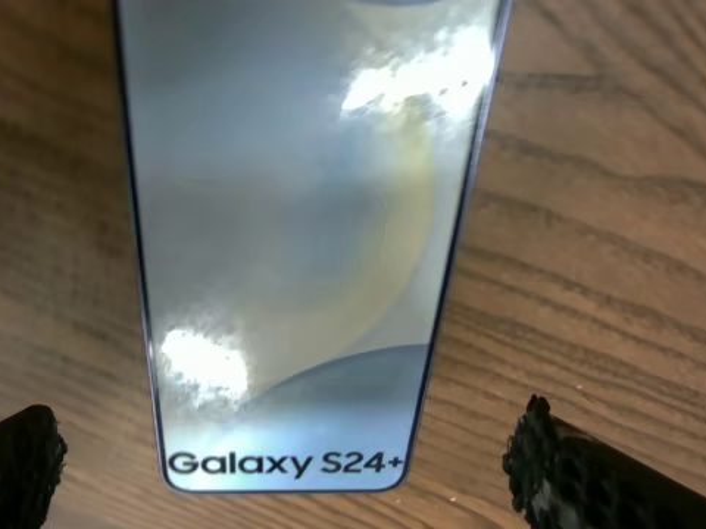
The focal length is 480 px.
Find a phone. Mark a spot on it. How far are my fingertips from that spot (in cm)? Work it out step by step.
Where the fingertips would meet: pixel (289, 434), depth ≈ 9.5 cm
Phone: pixel (308, 102), depth ≈ 9.9 cm
Forward = object depth - fingertip depth = 9.9 - 9.5 = 0.4 cm
Right of the fingertips ≈ 0.4 cm
Down from the fingertips ≈ -6.8 cm
Distance = sqrt(forward^2 + right^2 + down^2) = sqrt(0.4^2 + 0.4^2 + (-6.8)^2) = 6.8 cm
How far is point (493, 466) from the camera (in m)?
0.162
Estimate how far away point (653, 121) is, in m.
0.113
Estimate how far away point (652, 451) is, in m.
0.163
